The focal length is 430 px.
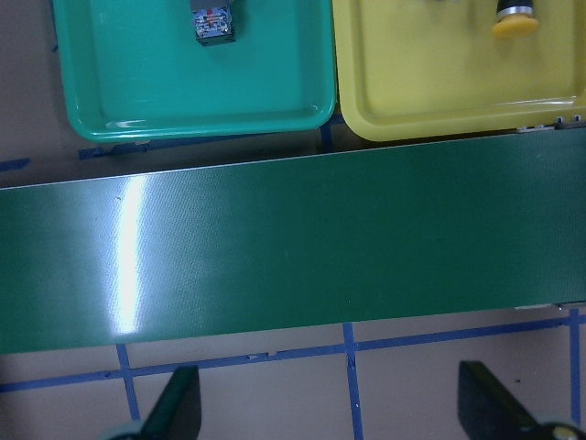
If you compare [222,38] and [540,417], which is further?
[540,417]

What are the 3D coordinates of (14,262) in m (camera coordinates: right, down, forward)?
(-0.249, 0.038, 0.376)

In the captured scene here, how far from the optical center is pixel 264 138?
42.3 cm

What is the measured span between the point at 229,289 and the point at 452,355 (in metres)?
0.252

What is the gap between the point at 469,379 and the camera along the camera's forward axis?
0.135 meters

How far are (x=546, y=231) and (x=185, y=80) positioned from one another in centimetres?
35.6

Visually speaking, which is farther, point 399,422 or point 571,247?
point 399,422

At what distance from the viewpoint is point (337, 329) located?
451mm

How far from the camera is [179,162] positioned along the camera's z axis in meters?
0.429

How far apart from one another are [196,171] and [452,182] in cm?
21.6

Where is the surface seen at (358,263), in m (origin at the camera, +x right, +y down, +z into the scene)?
(0.055, 0.038, 0.370)

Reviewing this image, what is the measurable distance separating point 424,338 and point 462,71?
10.69 inches

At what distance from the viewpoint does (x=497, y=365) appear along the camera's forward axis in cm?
45.4

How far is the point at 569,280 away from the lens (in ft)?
1.201

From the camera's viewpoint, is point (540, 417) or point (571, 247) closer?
point (571, 247)

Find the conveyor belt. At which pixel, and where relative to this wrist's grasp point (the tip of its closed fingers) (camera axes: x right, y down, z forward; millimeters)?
(293, 247), offset (-13, -34, 209)

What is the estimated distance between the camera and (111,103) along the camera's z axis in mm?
418

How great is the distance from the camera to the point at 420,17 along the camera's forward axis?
0.401 meters
